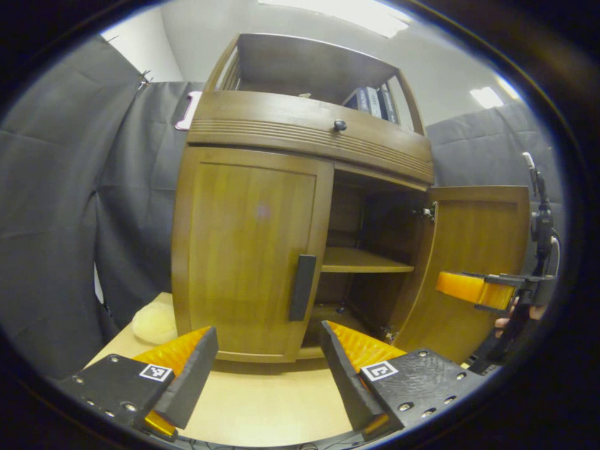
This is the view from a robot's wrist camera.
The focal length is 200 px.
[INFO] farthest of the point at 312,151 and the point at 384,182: The point at 384,182.
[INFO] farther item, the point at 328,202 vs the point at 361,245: The point at 361,245.
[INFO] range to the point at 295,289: 14.2 in.
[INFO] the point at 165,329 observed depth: 16.8 in.
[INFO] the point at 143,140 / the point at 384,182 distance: 41.4 in.
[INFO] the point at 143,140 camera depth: 26.6 in.
